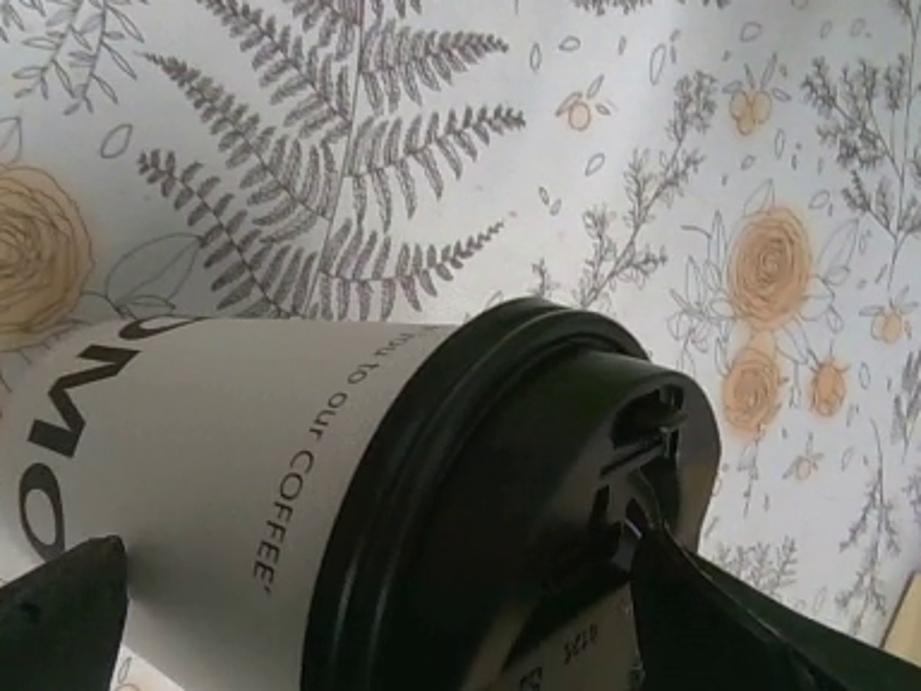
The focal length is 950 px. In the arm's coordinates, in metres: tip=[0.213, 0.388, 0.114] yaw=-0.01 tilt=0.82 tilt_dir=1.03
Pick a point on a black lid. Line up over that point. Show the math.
Black lid: at (473, 689)
Spot straight below the gripper: (378, 558)
Offset right in the image ≈ -0.007 m, ignoring height (the point only appears right of the landing spot because of the viewpoint)
Offset up in the image ≈ -0.005 m
Image right, in the arm's axes = (cos(yaw), sin(yaw)) = (cos(-0.01), sin(-0.01)) = (1.000, -0.010)
Image up, in the arm's axes = (-sin(yaw), cos(yaw)) = (0.010, 1.000)
Move = offset right · image right + offset up · image up = -0.007 · (1.000, -0.010) + (-0.005) · (0.010, 1.000) = (-0.007, -0.005) m
New position = tip + move = (0.213, 0.388) + (-0.007, -0.005) = (0.206, 0.383) m
Distance to move = √((-0.007)² + (-0.005)²) = 0.009 m
Lined up before moving (within 0.02 m)? 0.009 < 0.02, so yes
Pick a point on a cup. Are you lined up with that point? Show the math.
Cup: at (377, 521)
Spot straight below the gripper: (378, 558)
Offset right in the image ≈ -0.013 m
Offset up in the image ≈ 0.014 m
Image right, in the arm's axes = (cos(yaw), sin(yaw)) = (cos(-0.01), sin(-0.01)) = (1.000, -0.010)
Image up, in the arm's axes = (-sin(yaw), cos(yaw)) = (0.010, 1.000)
Move = offset right · image right + offset up · image up = -0.013 · (1.000, -0.010) + 0.014 · (0.010, 1.000) = (-0.013, 0.014) m
New position = tip + move = (0.213, 0.388) + (-0.013, 0.014) = (0.200, 0.402) m
Distance to move = √((-0.013)² + 0.014²) = 0.019 m
Lined up (within 0.02 m)? 0.019 < 0.02, so yes
